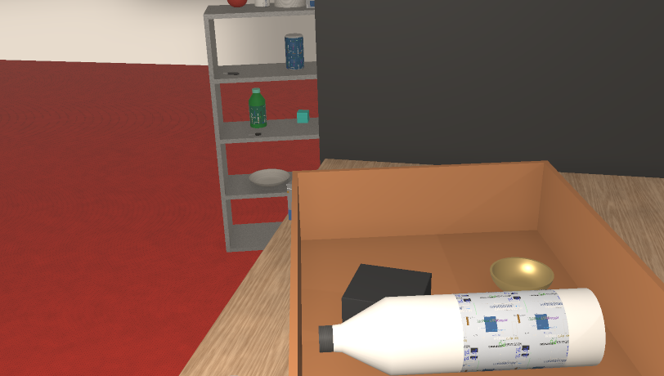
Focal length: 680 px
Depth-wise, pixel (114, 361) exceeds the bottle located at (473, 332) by 1.28 m.
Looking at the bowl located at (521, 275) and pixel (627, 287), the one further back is the bowl located at (521, 275).
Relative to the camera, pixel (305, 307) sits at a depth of 0.92 m.
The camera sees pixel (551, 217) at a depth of 1.04 m.
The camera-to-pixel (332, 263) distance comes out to 1.03 m.
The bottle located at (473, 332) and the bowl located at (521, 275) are 0.26 m apart.
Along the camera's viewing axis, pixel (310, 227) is 1.09 m out.
